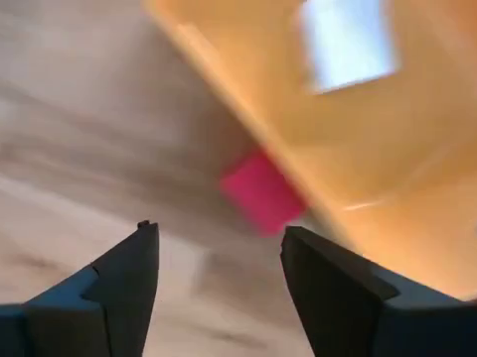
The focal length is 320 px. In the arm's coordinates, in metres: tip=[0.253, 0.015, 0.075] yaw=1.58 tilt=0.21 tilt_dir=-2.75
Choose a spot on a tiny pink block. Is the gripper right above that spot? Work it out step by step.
Tiny pink block: at (263, 190)
Going straight down, the gripper lands at: (222, 188)
Offset right in the picture ≈ 0.022 m
Offset up in the picture ≈ 0.000 m
Picture right, in the arm's axes = (cos(yaw), sin(yaw)) = (cos(1.58), sin(1.58)) = (-0.009, 1.000)
Picture up, in the arm's axes = (-sin(yaw), cos(yaw)) = (-1.000, -0.009)
Move = offset right · picture right + offset up · picture up = 0.022 · (-0.009, 1.000) + 0.000 · (-1.000, -0.009) = (0.000, 0.022) m
New position = tip + move = (0.253, 0.015) + (0.000, 0.022) = (0.253, 0.037) m
Length of the move = √(0.000² + 0.022²) = 0.022 m
Lined up (within 0.02 m)? 0.022 ≥ 0.02, so no
